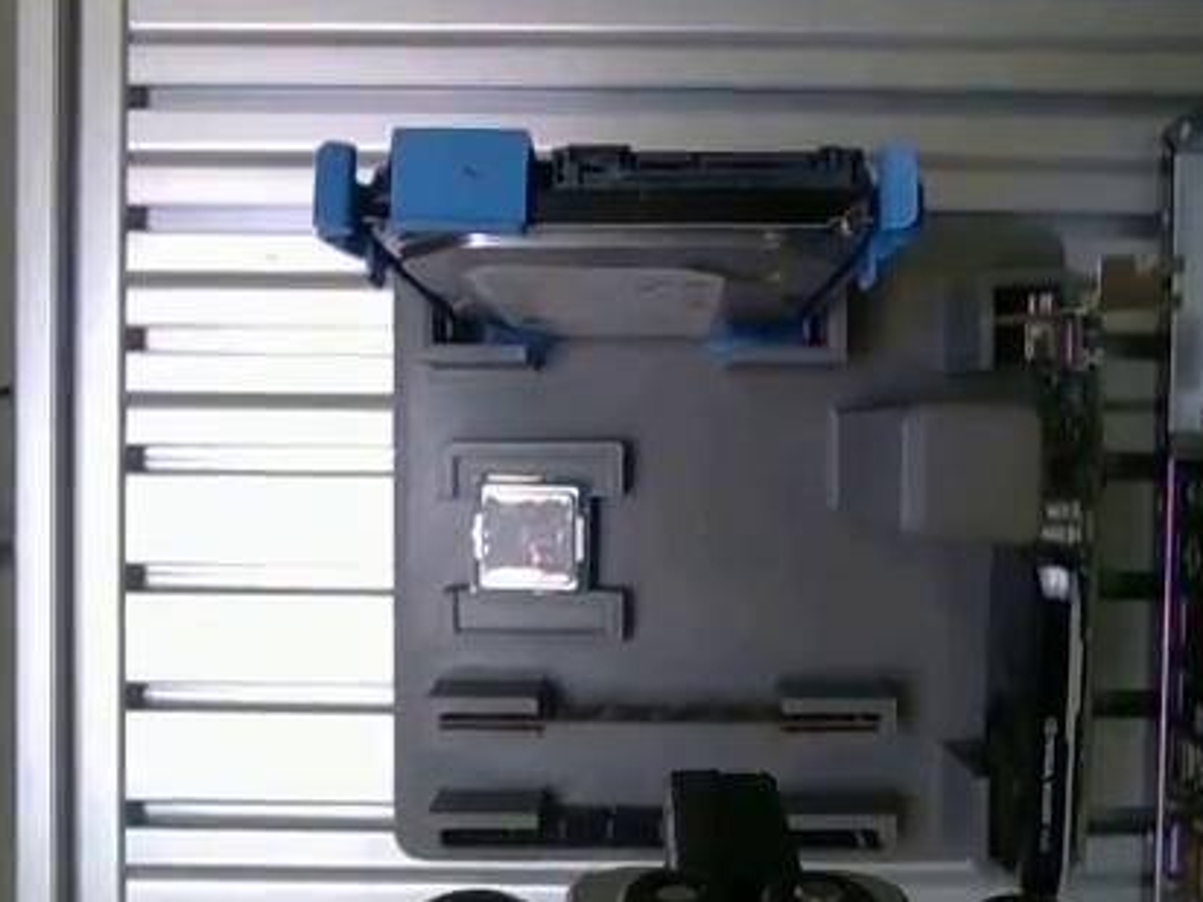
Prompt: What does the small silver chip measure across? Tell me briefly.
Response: About 3.5 cm across.

